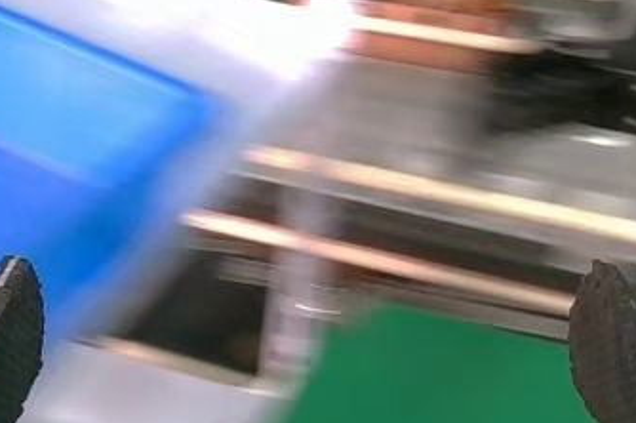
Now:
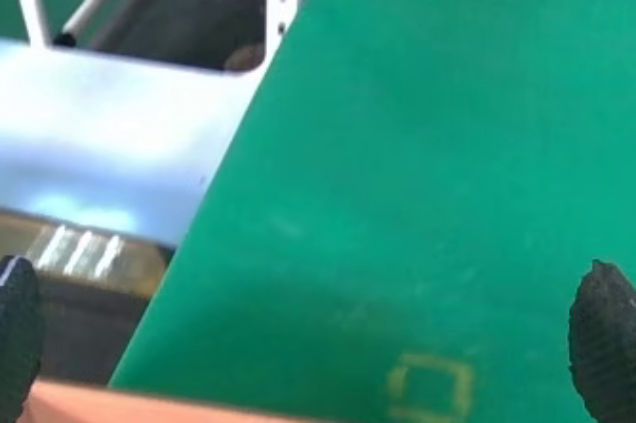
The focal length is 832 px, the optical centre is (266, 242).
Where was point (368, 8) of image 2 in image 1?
[355, 354]
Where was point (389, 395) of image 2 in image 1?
out of view
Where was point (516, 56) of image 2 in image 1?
[473, 410]
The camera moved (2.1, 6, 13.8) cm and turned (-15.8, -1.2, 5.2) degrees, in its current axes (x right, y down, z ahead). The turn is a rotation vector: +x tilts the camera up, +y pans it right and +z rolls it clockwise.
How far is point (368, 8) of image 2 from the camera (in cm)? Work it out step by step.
Same point in image 1: (355, 354)
Lens distortion: small
With the camera's turn undone = (355, 354) rotated by (15.8, 1.2, -5.2) degrees = (372, 114)
Parallax in y = 114 − 8 = 106 px
Pixels from centre = 114 − 242 = -128 px
Depth = (focal length × move down − pixels from centre × move ahead) ÷ parallax = (832 × 6 − (-128) × 13.8) ÷ 106 = (4992 − (-1766.4)) ÷ 106 = 6758.4 ÷ 106 = 63.8 cm
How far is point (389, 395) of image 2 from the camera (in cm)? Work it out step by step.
Same point in image 1: out of view, so can't triangulate
Depth by eye ≈ 39.6 cm
